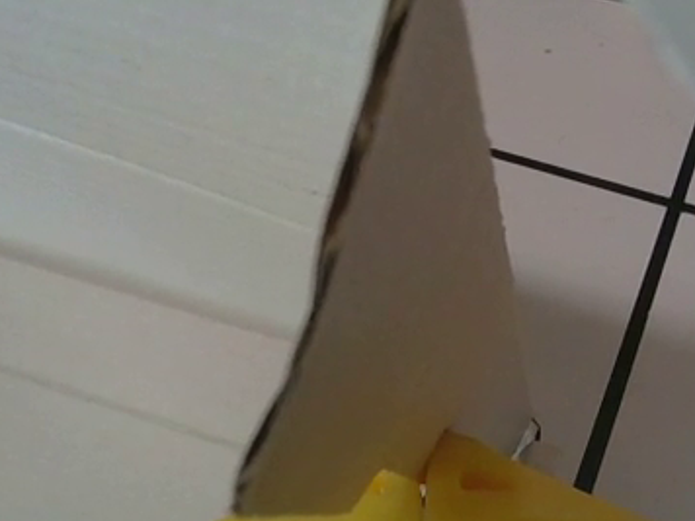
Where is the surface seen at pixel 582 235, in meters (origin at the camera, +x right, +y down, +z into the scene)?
(0.063, -0.007, 0.202)

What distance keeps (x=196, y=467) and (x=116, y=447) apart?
0.019 metres

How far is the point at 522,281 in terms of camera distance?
0.638 feet

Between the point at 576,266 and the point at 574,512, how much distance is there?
13.2 centimetres

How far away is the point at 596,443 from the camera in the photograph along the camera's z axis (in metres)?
0.164

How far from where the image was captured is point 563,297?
190 mm

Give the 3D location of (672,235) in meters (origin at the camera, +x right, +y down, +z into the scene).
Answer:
(0.087, -0.007, 0.200)

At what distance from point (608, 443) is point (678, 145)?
103 millimetres

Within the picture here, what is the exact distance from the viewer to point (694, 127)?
226 mm

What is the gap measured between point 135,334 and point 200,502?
4.9 centimetres

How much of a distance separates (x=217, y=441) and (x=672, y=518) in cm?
9.6

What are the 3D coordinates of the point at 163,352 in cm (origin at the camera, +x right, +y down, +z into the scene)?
(-4.4, 2.2, 19.1)

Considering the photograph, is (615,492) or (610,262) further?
(610,262)

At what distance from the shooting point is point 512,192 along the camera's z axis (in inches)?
8.48

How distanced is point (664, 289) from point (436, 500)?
0.438 feet

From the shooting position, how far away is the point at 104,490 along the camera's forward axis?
0.555 feet

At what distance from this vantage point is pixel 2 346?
197 mm

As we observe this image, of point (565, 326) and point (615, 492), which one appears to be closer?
point (615, 492)

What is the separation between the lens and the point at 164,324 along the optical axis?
196 mm

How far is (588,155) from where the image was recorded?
0.730ft
